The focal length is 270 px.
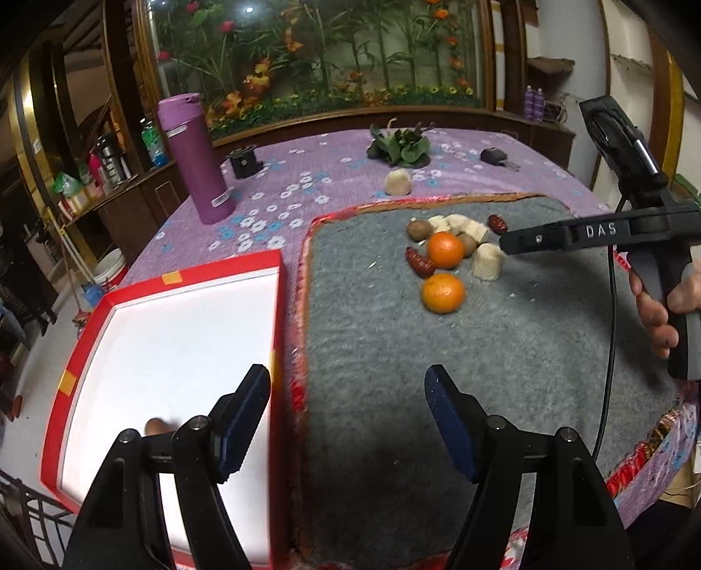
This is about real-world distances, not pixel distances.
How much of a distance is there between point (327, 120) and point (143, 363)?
4.268ft

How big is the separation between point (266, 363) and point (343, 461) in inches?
3.56

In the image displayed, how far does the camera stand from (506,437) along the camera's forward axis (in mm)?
62

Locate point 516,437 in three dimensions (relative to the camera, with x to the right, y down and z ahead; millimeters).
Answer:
(51, 42, 61)

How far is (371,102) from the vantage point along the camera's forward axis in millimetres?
1118

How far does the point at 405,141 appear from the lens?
0.444 meters

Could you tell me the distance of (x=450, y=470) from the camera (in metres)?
0.123

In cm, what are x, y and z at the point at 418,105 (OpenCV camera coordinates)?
(37.2, -100.0, 111.9)

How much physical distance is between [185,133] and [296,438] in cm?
38.7

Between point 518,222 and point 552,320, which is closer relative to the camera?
point 552,320

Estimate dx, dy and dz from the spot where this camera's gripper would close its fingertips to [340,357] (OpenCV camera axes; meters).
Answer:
(-0.005, 0.008, 0.056)

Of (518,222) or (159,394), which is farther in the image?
(518,222)

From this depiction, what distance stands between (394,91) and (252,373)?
149.9cm

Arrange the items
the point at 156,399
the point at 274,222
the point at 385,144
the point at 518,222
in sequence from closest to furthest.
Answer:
the point at 156,399 → the point at 518,222 → the point at 274,222 → the point at 385,144

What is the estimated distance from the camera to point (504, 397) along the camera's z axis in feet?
0.485

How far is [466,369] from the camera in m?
0.168

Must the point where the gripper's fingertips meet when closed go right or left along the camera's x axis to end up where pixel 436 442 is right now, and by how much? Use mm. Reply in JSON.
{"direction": "right", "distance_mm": 53}

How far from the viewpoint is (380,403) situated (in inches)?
6.28

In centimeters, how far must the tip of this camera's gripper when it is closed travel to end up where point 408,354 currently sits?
6.8

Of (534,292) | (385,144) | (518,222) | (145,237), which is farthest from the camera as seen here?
(145,237)

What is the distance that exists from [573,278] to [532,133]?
1.425 meters

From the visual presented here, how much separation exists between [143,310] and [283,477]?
256 millimetres

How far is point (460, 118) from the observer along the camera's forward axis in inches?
43.68

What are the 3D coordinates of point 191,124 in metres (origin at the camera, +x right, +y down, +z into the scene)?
(-0.215, -0.237, 0.270)

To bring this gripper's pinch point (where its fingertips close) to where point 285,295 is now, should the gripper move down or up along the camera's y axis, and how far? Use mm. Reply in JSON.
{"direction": "up", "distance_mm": 35}

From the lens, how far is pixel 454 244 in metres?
0.222

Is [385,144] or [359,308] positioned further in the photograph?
[385,144]
